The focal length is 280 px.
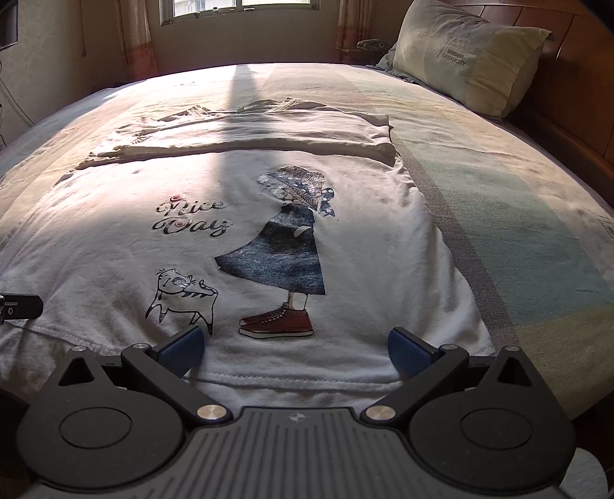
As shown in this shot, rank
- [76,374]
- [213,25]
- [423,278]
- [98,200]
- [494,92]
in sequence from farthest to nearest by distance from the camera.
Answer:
[213,25] > [494,92] > [98,200] > [423,278] > [76,374]

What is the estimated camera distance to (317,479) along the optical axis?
38 millimetres

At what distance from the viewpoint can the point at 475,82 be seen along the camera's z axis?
0.533 meters

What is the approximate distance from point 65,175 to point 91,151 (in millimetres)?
101

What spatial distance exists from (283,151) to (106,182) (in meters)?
0.214

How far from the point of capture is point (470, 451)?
3.8 centimetres

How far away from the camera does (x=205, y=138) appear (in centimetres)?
33.7

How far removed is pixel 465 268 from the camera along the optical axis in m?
0.180

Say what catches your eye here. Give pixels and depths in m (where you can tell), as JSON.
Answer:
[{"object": "pillow", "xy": [467, 53], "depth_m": 0.514}, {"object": "bed", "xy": [517, 214], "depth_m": 0.231}, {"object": "t-shirt", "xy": [238, 245], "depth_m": 0.195}, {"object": "wooden headboard", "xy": [576, 77]}, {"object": "window", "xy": [241, 5]}]

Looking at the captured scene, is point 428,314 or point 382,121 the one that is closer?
point 428,314

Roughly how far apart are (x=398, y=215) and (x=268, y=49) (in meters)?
2.421

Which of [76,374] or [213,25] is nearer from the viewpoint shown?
[76,374]

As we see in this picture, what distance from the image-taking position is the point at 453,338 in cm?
13.8

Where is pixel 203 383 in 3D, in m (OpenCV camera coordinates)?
(-0.046, 0.059, 0.127)

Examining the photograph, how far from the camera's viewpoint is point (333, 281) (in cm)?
17.2

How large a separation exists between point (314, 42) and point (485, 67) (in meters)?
1.922

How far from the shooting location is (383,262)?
7.22 inches

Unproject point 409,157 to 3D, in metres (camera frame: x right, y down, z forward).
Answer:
(0.133, -0.125, 0.304)
